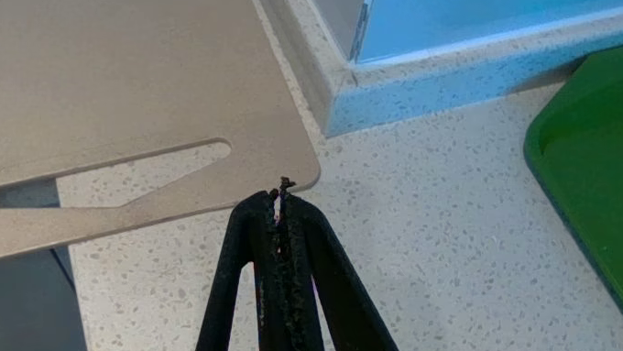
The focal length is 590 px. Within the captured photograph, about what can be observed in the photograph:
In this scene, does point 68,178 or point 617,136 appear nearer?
point 68,178

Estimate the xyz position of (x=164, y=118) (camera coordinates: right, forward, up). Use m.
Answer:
(-0.095, 0.375, 0.036)

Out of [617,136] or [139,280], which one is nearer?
[139,280]

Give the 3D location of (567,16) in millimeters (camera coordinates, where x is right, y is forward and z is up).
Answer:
(155, 403, 96)

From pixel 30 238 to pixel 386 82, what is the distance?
22.6cm

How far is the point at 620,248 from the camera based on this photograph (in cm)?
37.7

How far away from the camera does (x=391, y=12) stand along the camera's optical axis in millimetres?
336

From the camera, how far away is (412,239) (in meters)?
0.36

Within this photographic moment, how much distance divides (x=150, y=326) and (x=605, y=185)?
11.53 inches

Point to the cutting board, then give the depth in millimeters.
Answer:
[71, 58], 391 millimeters

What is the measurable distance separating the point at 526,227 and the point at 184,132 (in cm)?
21.6

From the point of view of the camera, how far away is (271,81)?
1.314ft

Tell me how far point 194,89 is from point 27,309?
0.893 ft

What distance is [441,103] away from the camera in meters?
0.40

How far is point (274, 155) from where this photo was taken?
37.0 cm

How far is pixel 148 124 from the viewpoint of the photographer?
0.37 metres

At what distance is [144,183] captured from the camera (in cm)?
35.1
